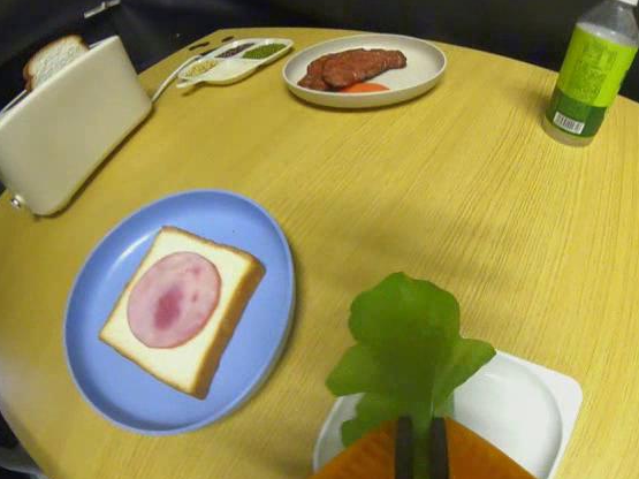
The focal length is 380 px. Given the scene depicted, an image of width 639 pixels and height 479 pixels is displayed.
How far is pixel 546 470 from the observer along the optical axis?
0.477 ft

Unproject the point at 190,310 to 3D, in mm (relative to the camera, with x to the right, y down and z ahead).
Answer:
(-87, 50, 236)

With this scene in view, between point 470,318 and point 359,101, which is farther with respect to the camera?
point 359,101

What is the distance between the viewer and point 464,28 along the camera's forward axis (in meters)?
0.489

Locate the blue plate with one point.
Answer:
(94, 333)

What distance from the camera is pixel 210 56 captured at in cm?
57.4

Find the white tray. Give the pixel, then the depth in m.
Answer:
(526, 408), 0.174 m

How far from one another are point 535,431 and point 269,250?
22.3cm

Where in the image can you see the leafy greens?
[405,339]

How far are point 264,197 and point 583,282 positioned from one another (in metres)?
0.275

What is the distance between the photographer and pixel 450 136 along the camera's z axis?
34.5 cm

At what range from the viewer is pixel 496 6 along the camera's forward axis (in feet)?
1.391

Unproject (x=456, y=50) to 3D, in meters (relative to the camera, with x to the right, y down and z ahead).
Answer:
(0.180, -0.337, 0.480)

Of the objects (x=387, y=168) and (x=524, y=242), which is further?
(x=387, y=168)

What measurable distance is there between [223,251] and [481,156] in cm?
24.3

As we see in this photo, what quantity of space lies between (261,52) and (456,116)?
1.148ft

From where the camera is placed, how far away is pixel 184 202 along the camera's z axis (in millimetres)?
303

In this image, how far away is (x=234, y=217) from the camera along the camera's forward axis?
29.8 centimetres

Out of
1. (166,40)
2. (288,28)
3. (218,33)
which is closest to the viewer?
(288,28)

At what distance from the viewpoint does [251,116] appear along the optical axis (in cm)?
43.1
